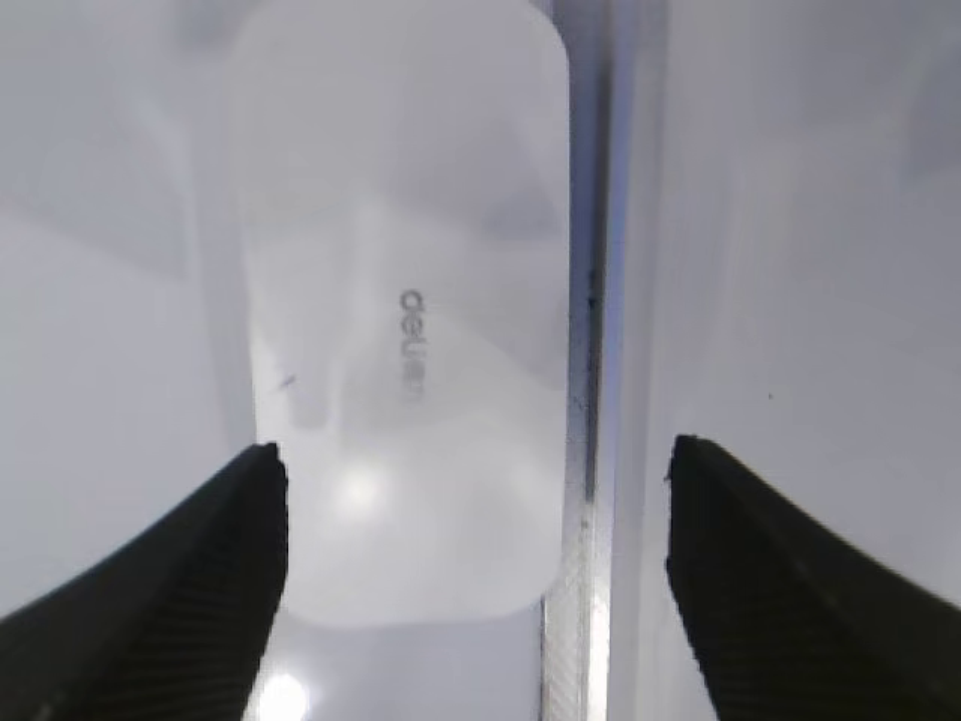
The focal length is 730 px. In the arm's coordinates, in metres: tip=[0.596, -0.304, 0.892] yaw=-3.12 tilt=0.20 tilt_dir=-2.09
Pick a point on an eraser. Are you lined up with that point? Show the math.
Eraser: at (400, 329)
Going straight down, the gripper lands at: (459, 422)
Offset right in the image ≈ -0.011 m
Offset up in the image ≈ 0.019 m
Image right, in the arm's axes = (cos(yaw), sin(yaw)) = (cos(-3.12), sin(-3.12)) = (-1.000, -0.022)
Image up, in the arm's axes = (-sin(yaw), cos(yaw)) = (0.022, -1.000)
Move = offset right * image right + offset up * image up = -0.011 * (-1.000, -0.022) + 0.019 * (0.022, -1.000) = (0.011, -0.019) m
Target = tip + move = (0.596, -0.304) + (0.011, -0.019) = (0.607, -0.323) m
Length of the move = sqrt(0.011^2 + (-0.019)^2) = 0.022 m
Lined up (within 0.02 m)? 0.022 >= 0.02, so no
